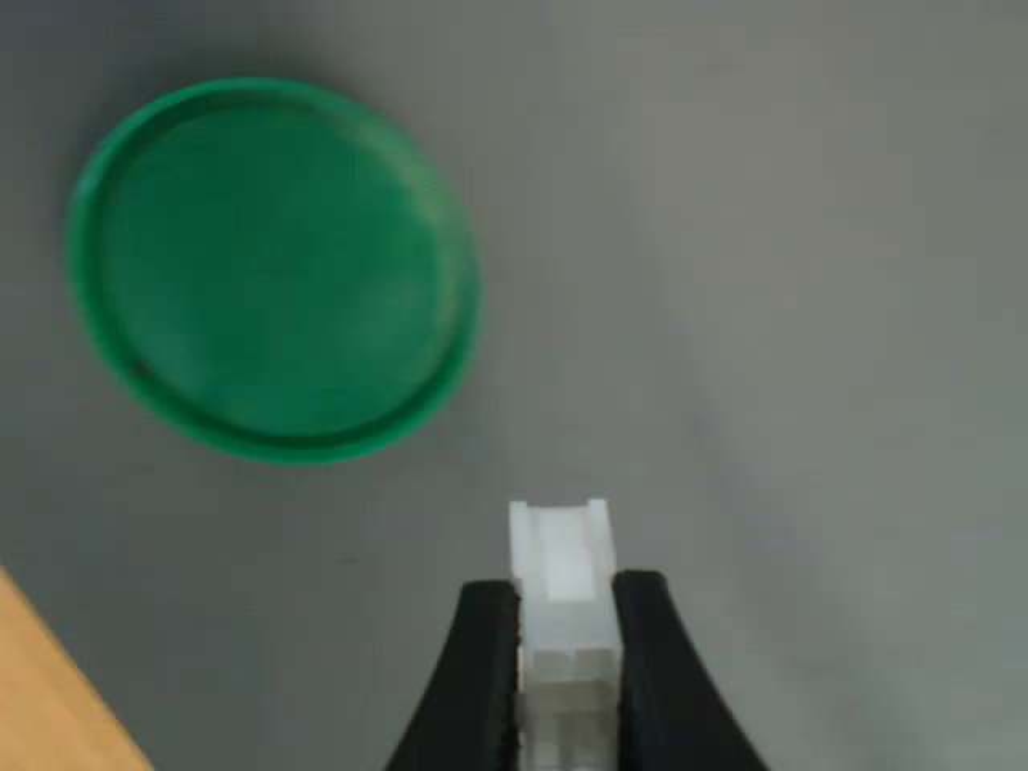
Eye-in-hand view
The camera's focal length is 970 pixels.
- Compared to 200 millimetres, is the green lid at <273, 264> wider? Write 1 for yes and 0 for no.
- 0
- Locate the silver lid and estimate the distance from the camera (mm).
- not in view
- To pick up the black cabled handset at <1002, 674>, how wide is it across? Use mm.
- black cabled handset not visible
